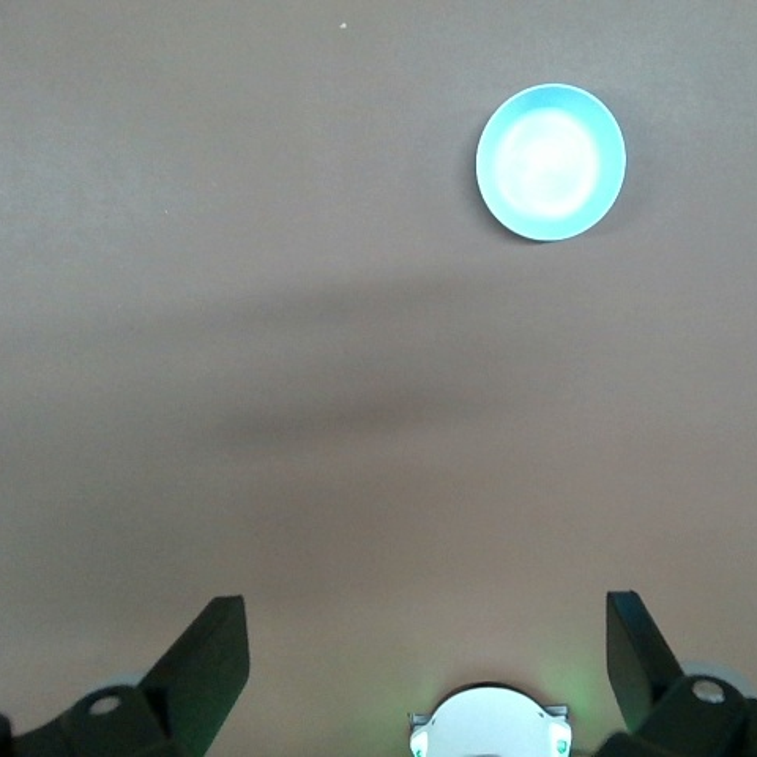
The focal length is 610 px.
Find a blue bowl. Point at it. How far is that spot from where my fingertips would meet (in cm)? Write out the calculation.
Where the fingertips would meet: at (427, 603), depth ≈ 16.4 cm
Blue bowl: at (552, 145), depth ≈ 52.1 cm
Forward = object depth - fingertip depth = 52.1 - 16.4 = 35.7 cm
Right of the fingertips ≈ 8.4 cm
Down from the fingertips ≈ -26.1 cm
Total distance = sqrt(forward^2 + right^2 + down^2) = sqrt(35.7^2 + 8.4^2 + (-26.1)^2) = 45.0 cm
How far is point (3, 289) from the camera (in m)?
0.58
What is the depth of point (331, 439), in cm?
61.0
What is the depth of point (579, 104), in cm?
49.4
